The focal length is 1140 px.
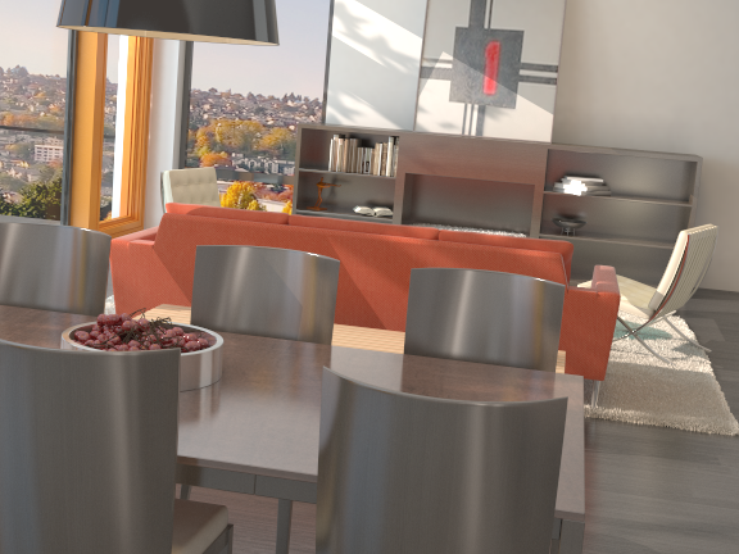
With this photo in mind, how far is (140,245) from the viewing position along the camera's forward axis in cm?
581

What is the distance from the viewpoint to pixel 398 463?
211 cm

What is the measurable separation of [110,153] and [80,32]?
1202 millimetres

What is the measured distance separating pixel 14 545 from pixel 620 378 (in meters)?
4.48

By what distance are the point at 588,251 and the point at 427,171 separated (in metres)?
1.63

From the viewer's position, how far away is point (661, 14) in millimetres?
9777

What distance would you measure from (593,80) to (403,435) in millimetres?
8343

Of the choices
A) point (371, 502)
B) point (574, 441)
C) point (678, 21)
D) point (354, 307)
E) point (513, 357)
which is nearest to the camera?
point (371, 502)

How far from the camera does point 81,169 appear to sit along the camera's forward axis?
9.42m

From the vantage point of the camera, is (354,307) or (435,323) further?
(354,307)

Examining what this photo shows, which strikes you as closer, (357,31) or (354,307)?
(354,307)

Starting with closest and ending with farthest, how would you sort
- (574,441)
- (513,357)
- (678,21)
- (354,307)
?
(574,441), (513,357), (354,307), (678,21)

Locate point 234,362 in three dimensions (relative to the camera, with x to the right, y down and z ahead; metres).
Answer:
(-0.38, 0.24, 3.23)

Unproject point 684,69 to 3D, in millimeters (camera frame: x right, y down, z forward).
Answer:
(2715, -1788, 9811)

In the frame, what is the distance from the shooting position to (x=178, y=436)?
253 cm

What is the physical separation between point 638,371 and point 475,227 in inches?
133

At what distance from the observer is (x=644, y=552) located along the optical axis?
13.0 feet

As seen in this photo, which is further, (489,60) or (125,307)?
(489,60)

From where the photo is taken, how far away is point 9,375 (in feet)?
7.28

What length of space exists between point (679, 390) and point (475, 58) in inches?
179

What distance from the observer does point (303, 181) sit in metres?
10.1

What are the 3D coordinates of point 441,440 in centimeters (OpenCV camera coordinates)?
(13, 30, 207)

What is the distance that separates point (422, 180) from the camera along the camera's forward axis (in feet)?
31.8
